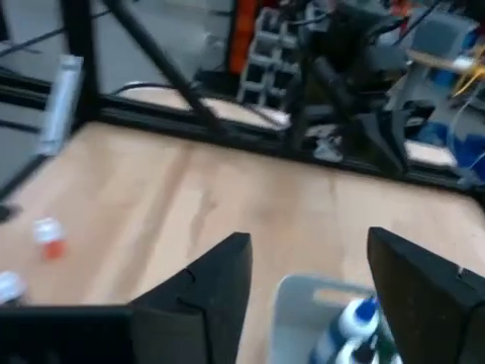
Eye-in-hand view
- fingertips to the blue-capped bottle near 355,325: 0.178 meters
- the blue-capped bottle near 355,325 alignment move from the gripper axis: 0.048 meters to the right; 0.136 meters down
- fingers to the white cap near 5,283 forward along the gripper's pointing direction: 0.131 meters
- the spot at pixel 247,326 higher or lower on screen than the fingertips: lower
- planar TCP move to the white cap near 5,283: 0.244 meters to the left; 0.120 meters down
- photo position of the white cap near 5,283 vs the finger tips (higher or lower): lower
